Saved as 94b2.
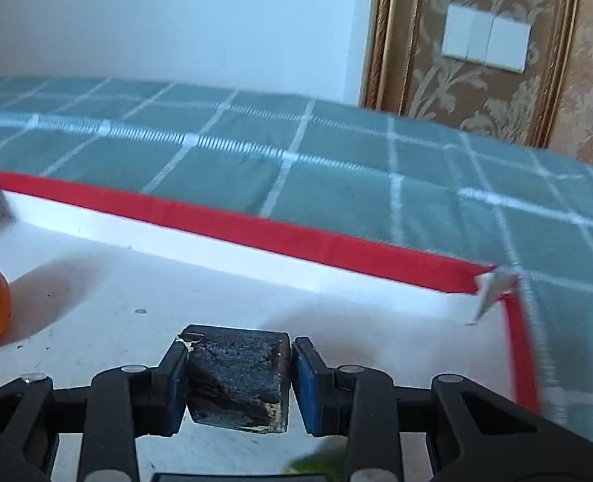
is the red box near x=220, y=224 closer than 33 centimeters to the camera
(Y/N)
Y
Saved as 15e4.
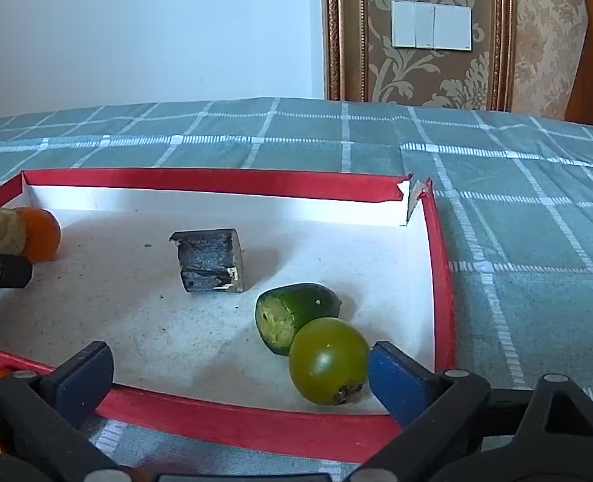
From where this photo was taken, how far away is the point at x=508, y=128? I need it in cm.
About 51.4 centimeters from the camera.
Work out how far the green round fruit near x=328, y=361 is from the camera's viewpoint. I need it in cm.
Close to 16.9 centimeters.
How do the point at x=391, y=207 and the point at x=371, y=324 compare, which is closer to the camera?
It's the point at x=371, y=324.
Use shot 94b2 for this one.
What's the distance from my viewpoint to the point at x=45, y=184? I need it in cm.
It's about 24.7 centimeters away.
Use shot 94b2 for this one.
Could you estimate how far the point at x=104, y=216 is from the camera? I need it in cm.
It's roughly 24.5 centimeters from the lens.
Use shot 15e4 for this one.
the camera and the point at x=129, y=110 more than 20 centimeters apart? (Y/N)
Y
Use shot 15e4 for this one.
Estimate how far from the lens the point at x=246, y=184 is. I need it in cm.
Depth: 31.0 centimeters.
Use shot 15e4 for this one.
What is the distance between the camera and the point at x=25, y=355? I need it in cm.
Around 19.8 centimeters.
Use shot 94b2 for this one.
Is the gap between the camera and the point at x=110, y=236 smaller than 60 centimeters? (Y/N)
Y
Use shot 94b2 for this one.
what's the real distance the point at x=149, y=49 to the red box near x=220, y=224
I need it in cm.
Somewhere around 62.1 centimeters.
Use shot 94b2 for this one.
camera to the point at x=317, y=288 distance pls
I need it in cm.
The point at x=317, y=288 sits about 23.6 centimeters away.
